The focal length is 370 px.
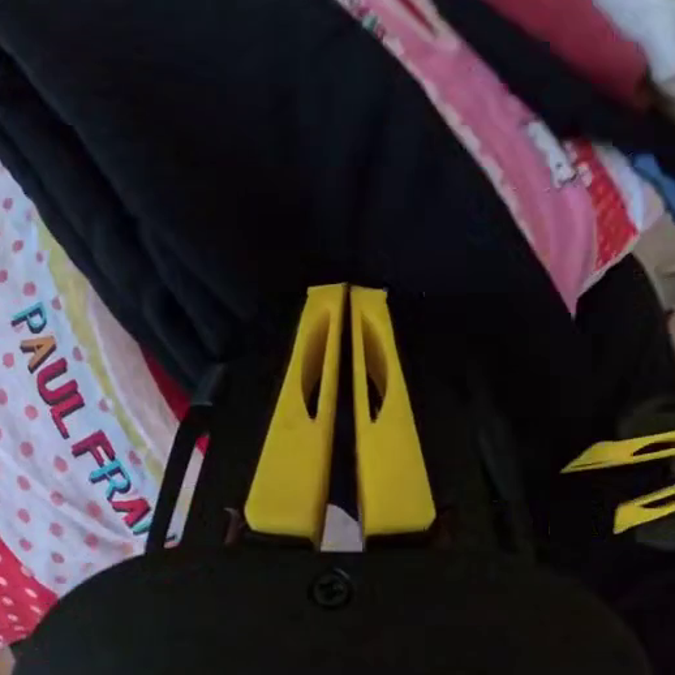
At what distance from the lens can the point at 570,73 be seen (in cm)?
25.5

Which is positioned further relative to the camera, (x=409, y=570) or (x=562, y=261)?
(x=562, y=261)

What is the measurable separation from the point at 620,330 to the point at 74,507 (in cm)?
51.2

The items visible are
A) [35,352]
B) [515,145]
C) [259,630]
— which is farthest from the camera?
[515,145]

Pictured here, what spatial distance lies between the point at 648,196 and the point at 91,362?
61.4 cm

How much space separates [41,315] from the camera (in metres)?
0.161

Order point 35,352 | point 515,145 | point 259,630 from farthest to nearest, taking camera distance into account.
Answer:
point 515,145 > point 35,352 > point 259,630

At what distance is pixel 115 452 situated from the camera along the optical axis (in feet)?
0.553

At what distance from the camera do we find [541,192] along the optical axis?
27.8 cm

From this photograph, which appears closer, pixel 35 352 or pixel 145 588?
pixel 145 588

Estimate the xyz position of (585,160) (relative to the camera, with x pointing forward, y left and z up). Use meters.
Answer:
(0.316, -0.272, 0.188)

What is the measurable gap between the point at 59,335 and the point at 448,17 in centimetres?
45.4

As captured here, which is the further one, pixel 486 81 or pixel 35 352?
pixel 486 81

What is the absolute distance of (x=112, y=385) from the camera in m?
0.171

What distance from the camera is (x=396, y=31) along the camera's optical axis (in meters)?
0.270

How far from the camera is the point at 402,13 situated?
276 millimetres

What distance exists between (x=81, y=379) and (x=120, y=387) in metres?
0.022

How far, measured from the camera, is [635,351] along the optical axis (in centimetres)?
34.0

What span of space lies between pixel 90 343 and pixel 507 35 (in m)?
0.439

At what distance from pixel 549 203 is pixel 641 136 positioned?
22.4 centimetres

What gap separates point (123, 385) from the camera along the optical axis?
172 millimetres

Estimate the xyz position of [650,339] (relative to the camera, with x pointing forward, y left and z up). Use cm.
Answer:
(34.5, -37.5, -1.0)

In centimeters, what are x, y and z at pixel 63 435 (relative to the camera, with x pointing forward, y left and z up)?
(15.9, 14.4, -5.4)
